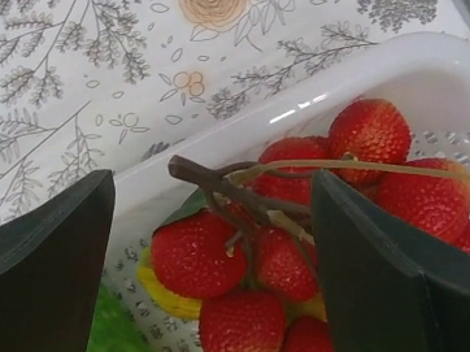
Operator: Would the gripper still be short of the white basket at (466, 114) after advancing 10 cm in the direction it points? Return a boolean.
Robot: false
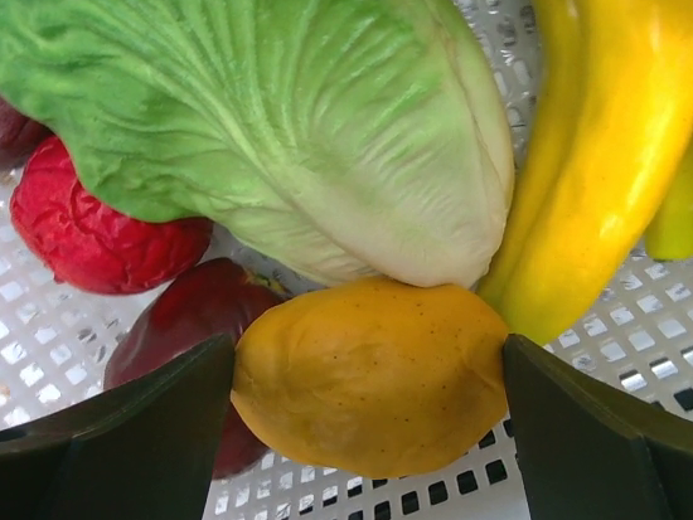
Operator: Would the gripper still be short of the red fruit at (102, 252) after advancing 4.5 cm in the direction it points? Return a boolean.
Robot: false
